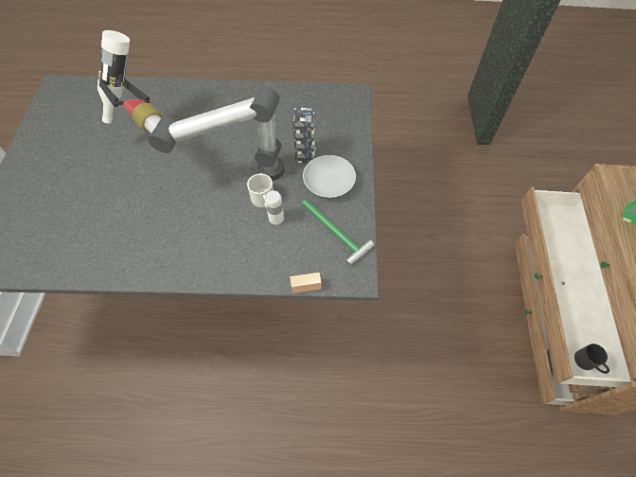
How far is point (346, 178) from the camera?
1.598 meters

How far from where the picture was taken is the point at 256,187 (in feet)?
5.175

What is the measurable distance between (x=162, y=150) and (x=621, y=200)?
1.772 m

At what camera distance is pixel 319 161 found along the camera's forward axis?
1.615 meters

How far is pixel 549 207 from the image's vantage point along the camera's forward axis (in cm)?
206.3

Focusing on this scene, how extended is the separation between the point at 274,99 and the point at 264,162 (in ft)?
0.845

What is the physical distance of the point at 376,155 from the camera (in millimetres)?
2783

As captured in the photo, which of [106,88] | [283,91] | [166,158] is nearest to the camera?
[106,88]

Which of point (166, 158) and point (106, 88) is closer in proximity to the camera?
point (106, 88)

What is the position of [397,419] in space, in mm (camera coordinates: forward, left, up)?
(1999, -368, -833)

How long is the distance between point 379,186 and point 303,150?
45.36 inches

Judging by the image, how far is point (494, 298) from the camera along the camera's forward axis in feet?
7.514

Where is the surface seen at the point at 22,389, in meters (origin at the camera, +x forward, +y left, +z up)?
(2.086, 1.379, -0.704)

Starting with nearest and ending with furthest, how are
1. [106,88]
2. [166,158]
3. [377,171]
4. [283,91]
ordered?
[106,88] < [166,158] < [283,91] < [377,171]

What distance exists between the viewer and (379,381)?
208.4 cm

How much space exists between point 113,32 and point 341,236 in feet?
3.146

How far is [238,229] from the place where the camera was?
150.7 cm

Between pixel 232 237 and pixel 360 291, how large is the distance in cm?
47.1

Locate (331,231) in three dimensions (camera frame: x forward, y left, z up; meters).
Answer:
(1.484, -0.047, 0.024)

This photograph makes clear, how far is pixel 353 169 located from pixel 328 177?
0.319ft

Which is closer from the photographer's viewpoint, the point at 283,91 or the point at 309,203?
the point at 309,203

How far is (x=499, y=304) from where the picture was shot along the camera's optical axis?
227.4 cm
